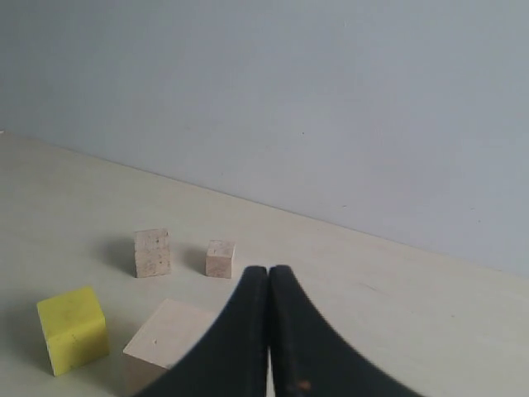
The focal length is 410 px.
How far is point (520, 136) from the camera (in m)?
0.590
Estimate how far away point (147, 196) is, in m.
0.819
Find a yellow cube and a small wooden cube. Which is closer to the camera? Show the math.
Yellow cube: pixel (72, 318), depth ≈ 45.8 cm
Small wooden cube: pixel (151, 243), depth ≈ 60.5 cm
Depths: 45.8 < 60.5
Closer to the camera: yellow cube
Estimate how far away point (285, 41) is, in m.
0.669
